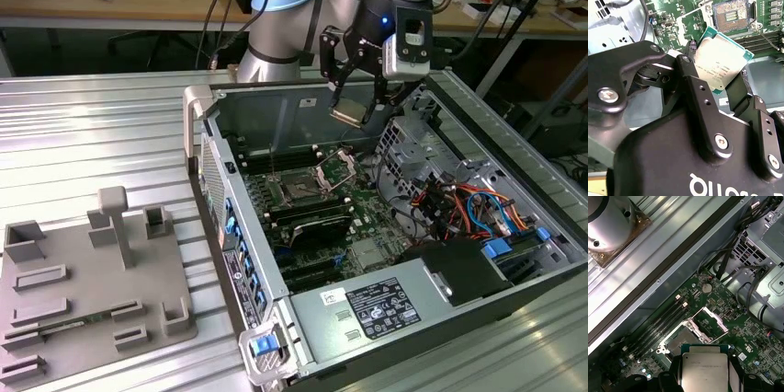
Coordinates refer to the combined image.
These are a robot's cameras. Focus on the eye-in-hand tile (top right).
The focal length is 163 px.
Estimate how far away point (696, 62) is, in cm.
14.5
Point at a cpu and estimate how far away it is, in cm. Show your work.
Position in the image: (724, 65)
Edges: (698, 45), (736, 75)
Size in the image = sqrt((736 - 698)**2 + (75 - 45)**2) = 48 px
Actual size ~ 4.5 cm
Depth = focal length * actual size / size in the image = 163 * 4.5 / 48 = 15.3 cm
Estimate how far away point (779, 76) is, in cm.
28.2
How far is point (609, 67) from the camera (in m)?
0.07
